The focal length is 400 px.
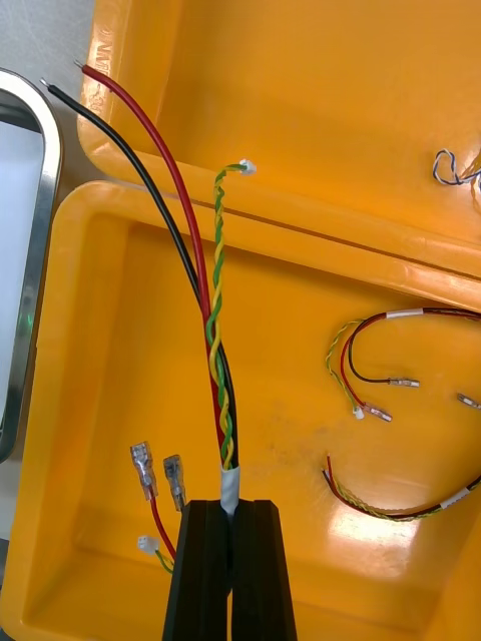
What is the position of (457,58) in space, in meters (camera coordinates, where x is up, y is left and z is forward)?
(0.151, -0.130, 0.226)

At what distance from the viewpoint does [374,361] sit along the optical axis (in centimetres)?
27.1

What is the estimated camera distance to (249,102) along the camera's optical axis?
0.776 ft

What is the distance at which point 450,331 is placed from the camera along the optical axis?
10.41 inches

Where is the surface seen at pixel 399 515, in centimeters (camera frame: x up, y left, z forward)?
(-14.8, -12.7, 29.7)

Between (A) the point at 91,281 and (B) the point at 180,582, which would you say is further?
(A) the point at 91,281

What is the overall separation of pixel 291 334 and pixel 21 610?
25.3 centimetres

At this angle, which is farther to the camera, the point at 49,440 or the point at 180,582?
the point at 49,440

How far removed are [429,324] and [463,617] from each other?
225mm

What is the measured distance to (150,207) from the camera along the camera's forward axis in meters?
0.190

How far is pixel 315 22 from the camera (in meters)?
0.225

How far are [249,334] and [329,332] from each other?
0.054m

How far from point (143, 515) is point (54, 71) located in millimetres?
316

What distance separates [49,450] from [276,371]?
0.150 meters

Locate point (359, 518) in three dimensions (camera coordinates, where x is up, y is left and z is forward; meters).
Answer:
(-0.152, -0.098, 0.301)

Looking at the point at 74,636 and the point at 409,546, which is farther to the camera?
the point at 409,546

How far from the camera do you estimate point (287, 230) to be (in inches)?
7.53

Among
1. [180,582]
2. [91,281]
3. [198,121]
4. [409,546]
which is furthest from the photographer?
[409,546]

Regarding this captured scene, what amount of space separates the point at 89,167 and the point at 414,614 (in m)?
0.422

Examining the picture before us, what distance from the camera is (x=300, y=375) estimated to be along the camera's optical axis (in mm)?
275

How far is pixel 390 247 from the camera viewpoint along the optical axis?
192 millimetres

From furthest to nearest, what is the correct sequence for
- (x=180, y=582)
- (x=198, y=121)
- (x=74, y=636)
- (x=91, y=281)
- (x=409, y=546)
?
(x=409, y=546) → (x=74, y=636) → (x=198, y=121) → (x=91, y=281) → (x=180, y=582)

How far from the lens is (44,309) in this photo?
0.671ft
